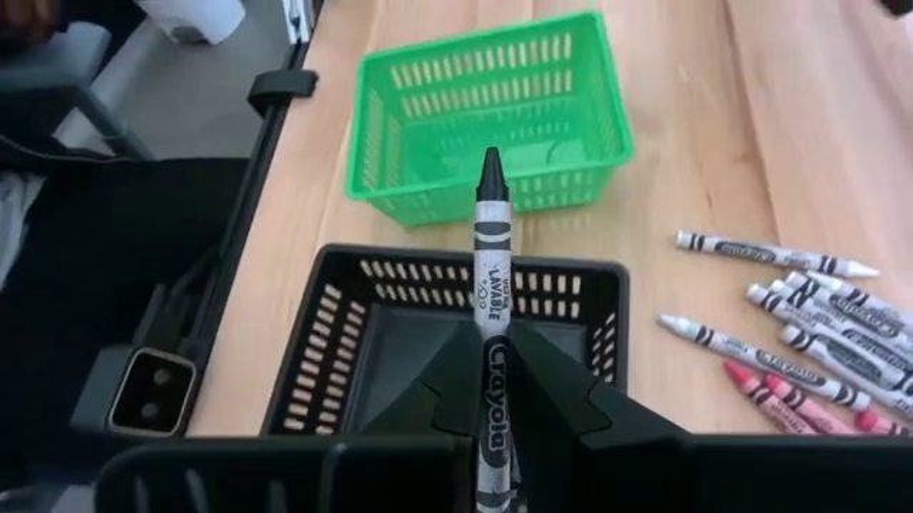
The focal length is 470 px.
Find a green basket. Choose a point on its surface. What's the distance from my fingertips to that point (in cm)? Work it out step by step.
Where the fingertips would meet: pixel (501, 338), depth ≈ 10.9 cm
Green basket: pixel (508, 87), depth ≈ 31.3 cm
Ahead = object depth − fingertip depth = 31.3 − 10.9 = 20.4 cm
Right of the fingertips ≈ 2.5 cm
Down from the fingertips ≈ -13.5 cm
Distance = √(ahead² + right² + down²) = √(20.4² + 2.5² + (-13.5)²) = 24.6 cm
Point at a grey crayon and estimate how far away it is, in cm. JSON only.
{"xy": [775, 255], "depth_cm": 23.8}
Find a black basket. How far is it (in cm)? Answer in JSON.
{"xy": [388, 297], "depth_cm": 26.8}
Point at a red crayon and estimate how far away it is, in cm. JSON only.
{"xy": [825, 422], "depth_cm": 20.2}
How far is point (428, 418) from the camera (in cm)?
6.2
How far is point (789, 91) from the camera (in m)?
0.285
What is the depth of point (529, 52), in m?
0.293
